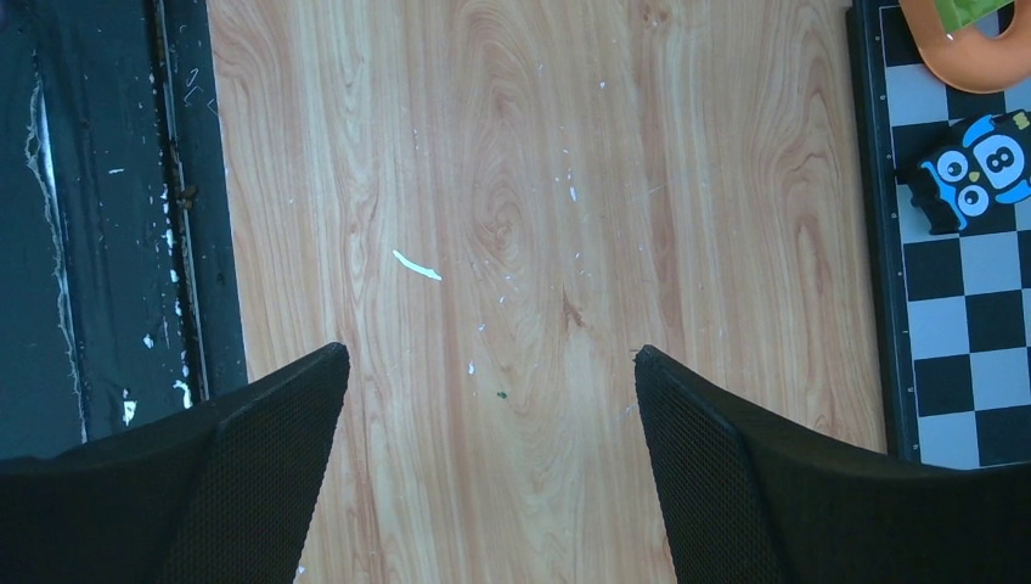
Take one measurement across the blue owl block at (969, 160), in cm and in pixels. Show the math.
Physical span: about 4.9 cm
Edge pixels: (954, 128), (992, 205)
Span in the image = sqrt((992 - 954)^2 + (205 - 128)^2) = 86 px
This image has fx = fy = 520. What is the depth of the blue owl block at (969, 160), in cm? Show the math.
Depth = focal length * physical span / span in the image = 520 * 4.9 / 86 = 29.6 cm
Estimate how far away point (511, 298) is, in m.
0.326
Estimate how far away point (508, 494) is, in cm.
32.8
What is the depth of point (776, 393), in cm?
33.3
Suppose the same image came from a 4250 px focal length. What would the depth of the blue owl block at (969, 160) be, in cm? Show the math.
Depth = focal length * physical span / span in the image = 4250 * 4.9 / 86 = 242.2 cm
